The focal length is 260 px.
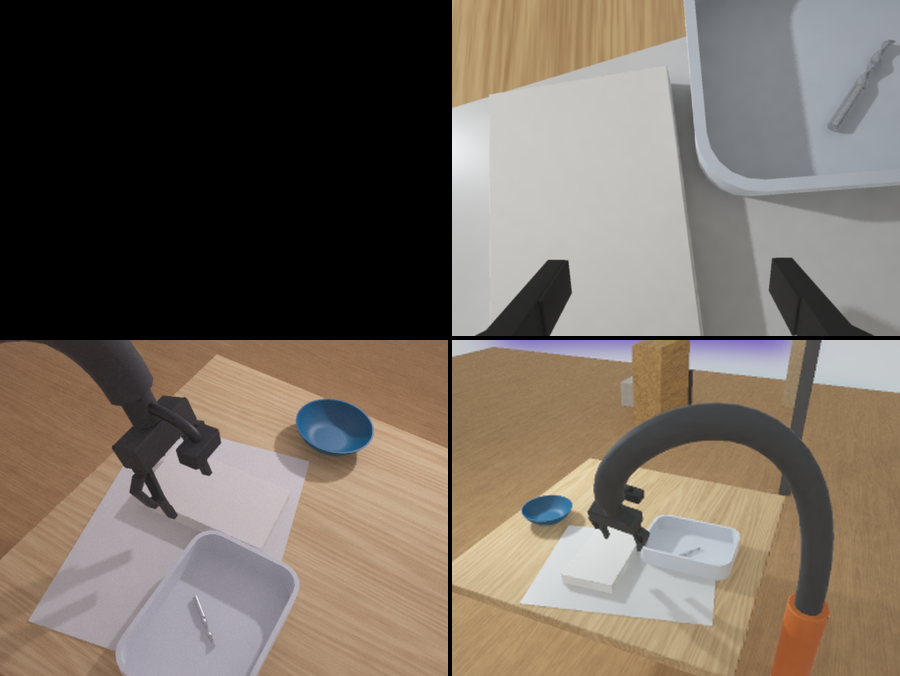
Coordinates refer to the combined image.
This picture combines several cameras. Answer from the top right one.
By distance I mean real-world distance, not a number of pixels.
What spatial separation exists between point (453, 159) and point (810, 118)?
270 mm

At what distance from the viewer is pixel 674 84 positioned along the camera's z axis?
20.1 centimetres

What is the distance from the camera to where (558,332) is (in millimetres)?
155

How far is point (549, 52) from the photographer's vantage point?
217mm

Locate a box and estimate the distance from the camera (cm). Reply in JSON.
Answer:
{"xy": [594, 203], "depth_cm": 16.5}

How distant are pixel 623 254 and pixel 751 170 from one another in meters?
0.101

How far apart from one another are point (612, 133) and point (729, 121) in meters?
0.082

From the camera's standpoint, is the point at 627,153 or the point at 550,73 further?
the point at 550,73

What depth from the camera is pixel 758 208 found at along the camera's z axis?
181mm

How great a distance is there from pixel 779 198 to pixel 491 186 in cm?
19.2

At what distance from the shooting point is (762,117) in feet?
0.617

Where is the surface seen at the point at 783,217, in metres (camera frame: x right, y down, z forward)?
(0.073, 0.033, 0.179)

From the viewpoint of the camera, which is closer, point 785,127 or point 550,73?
point 785,127

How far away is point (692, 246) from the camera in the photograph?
0.181 metres

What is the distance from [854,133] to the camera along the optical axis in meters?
0.181

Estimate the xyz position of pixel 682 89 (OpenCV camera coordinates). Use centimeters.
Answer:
(0.5, -6.0, 20.0)

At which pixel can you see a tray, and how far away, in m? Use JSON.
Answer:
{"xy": [793, 94], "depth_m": 0.189}

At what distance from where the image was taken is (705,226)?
183 mm

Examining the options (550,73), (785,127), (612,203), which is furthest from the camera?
(550,73)
